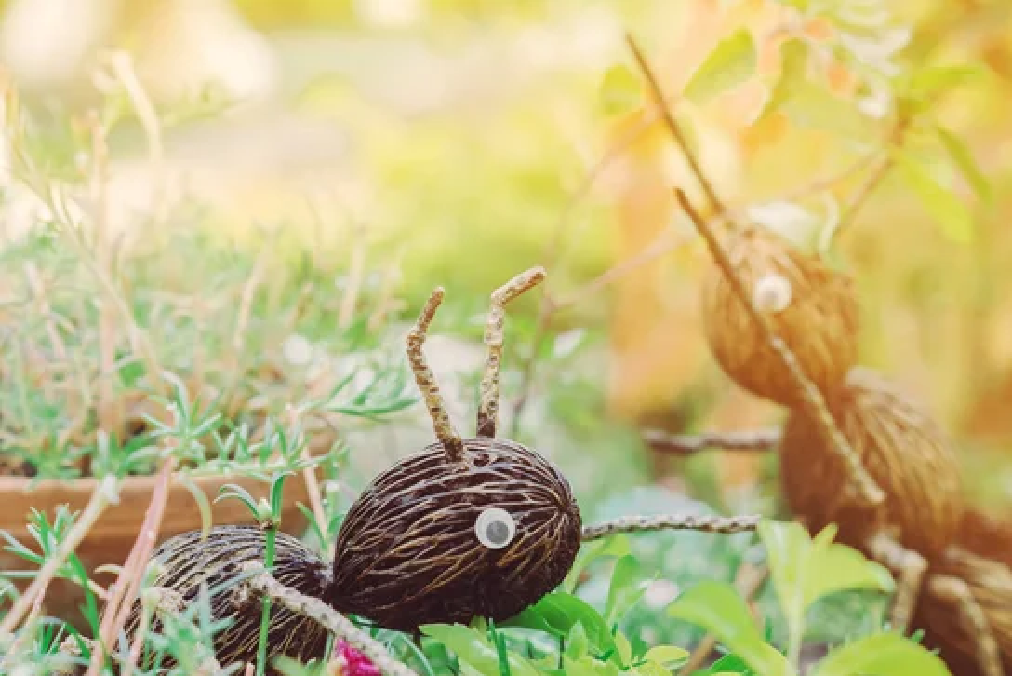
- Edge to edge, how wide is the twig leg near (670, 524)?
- Around 5 mm, I'd say.
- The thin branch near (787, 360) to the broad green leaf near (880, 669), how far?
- Straight line: 238 mm.
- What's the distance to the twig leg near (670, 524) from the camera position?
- 559 mm, roughly.
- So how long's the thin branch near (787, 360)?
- Maybe 159 mm.
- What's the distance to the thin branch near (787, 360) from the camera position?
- It's roughly 674 mm from the lens.
